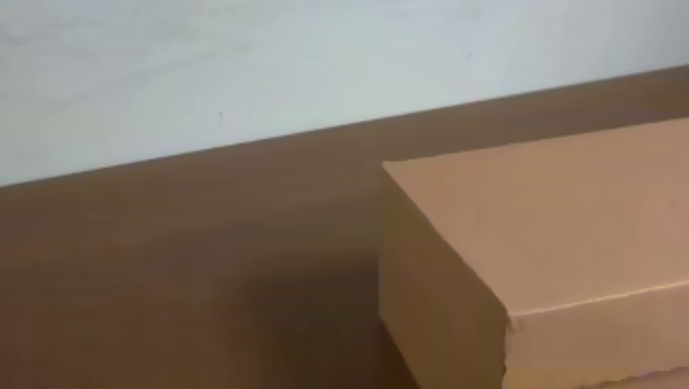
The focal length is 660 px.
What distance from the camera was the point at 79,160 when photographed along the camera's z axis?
0.591m

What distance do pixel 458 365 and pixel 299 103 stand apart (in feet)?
1.333

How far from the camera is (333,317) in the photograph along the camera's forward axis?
1.321 ft

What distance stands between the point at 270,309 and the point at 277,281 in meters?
0.031

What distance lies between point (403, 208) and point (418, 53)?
38.2cm

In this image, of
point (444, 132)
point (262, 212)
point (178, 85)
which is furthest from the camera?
point (444, 132)

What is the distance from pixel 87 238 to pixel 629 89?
1.933 ft

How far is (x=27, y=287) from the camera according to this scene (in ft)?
1.410

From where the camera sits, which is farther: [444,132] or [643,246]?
[444,132]

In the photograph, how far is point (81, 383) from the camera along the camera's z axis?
0.346m

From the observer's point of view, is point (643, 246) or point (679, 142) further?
point (679, 142)

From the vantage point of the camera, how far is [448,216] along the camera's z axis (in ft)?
1.006

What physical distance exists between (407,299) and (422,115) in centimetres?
38.3

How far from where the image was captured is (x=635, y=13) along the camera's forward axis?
2.506 ft

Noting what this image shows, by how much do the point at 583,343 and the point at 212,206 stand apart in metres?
0.339

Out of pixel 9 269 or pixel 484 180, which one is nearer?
pixel 484 180

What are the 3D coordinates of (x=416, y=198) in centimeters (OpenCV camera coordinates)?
(3.3, 0.2, 32.3)

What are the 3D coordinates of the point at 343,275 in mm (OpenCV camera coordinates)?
(-2, 54, 443)

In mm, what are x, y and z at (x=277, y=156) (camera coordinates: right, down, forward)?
(-65, -36, 619)

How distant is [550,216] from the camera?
1.002 ft

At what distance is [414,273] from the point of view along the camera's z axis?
13.09 inches

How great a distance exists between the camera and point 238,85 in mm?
622

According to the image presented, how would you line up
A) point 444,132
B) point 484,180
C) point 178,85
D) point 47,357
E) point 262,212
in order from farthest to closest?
point 444,132 > point 178,85 > point 262,212 > point 47,357 > point 484,180
